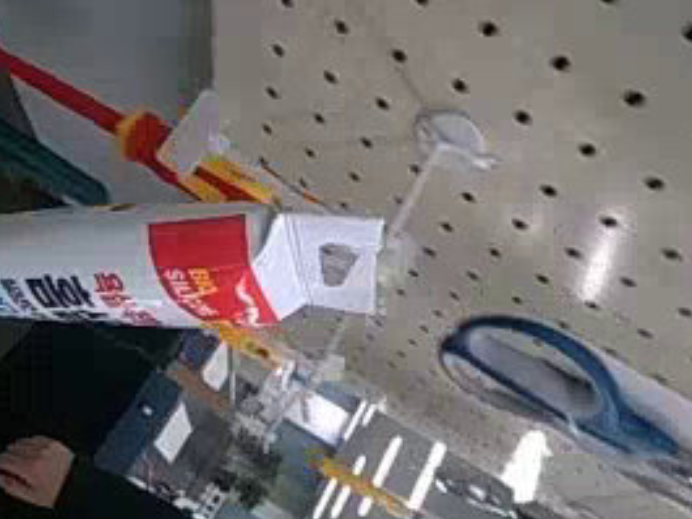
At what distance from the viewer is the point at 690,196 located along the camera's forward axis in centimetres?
24.1

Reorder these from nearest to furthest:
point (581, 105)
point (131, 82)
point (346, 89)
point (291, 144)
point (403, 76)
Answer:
point (581, 105), point (403, 76), point (346, 89), point (291, 144), point (131, 82)

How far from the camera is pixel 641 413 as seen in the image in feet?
0.726

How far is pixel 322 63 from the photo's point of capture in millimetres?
272

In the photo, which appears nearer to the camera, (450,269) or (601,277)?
(601,277)

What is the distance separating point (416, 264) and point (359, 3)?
16.9 cm

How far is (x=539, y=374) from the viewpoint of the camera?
0.224 metres

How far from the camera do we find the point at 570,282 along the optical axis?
1.022ft

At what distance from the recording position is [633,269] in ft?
0.932

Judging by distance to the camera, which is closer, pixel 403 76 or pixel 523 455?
pixel 403 76

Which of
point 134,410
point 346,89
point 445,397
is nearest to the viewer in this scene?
point 346,89

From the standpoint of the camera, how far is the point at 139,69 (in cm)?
40.2

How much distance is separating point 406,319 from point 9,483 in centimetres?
68.7

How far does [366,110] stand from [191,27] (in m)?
0.140

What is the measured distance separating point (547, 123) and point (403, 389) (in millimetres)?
330

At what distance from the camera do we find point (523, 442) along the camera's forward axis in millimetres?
488

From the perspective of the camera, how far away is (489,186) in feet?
0.934

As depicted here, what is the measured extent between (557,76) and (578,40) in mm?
16

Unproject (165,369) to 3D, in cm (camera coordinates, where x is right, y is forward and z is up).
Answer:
(-17.5, 53.1, -10.7)

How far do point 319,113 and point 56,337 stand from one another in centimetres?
126.4

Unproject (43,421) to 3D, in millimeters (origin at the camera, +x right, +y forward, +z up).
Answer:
(-734, 1282, -394)

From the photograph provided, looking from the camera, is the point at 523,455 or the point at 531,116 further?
the point at 523,455

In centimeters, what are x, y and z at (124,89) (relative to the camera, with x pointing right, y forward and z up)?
(-17.5, 43.0, 13.4)
